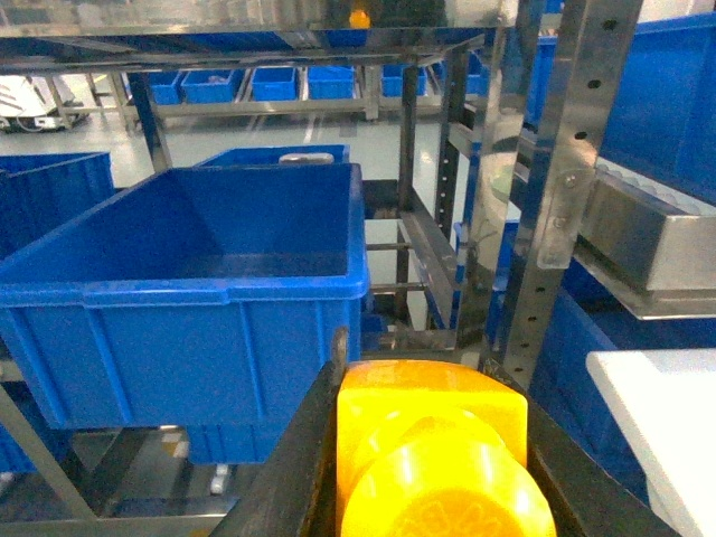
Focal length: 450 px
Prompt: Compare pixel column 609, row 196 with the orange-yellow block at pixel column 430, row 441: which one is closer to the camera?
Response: the orange-yellow block at pixel column 430, row 441

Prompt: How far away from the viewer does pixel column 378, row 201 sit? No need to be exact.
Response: approximately 123 cm

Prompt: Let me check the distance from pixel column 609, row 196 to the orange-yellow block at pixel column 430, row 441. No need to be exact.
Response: approximately 47 cm

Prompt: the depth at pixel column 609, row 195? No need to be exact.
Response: approximately 46 cm

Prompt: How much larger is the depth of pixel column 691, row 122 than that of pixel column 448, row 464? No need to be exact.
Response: approximately 41 cm

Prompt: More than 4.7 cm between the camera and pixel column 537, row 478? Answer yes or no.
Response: yes

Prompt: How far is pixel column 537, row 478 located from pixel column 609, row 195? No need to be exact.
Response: approximately 46 cm

